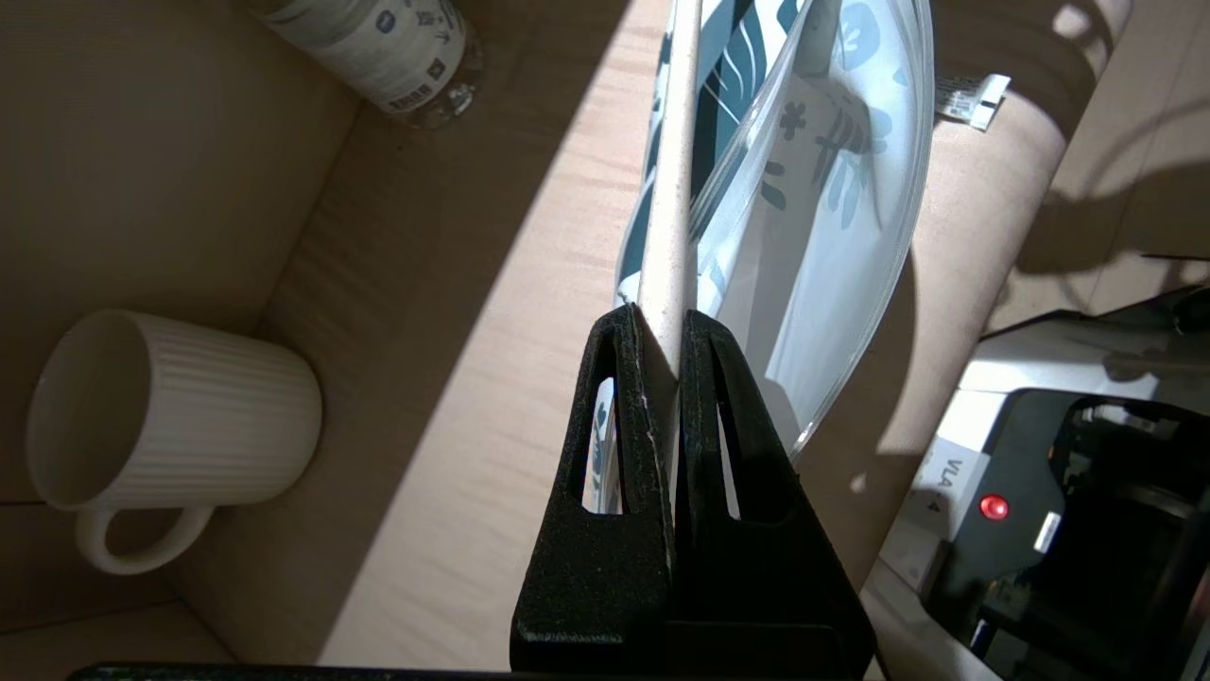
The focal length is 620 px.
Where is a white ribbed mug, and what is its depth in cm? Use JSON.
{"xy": [170, 426], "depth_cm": 26.1}
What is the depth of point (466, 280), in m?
0.322
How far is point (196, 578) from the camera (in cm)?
34.5
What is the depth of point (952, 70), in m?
0.249
